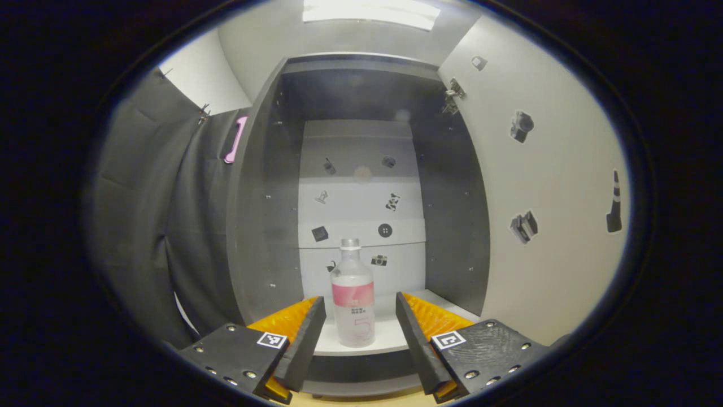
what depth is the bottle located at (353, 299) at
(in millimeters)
213 mm

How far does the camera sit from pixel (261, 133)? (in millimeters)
239 mm

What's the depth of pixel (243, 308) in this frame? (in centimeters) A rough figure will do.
16 cm

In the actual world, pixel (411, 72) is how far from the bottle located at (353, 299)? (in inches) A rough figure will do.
20 in

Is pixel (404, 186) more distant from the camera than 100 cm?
no

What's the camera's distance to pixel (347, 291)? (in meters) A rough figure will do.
0.21 m

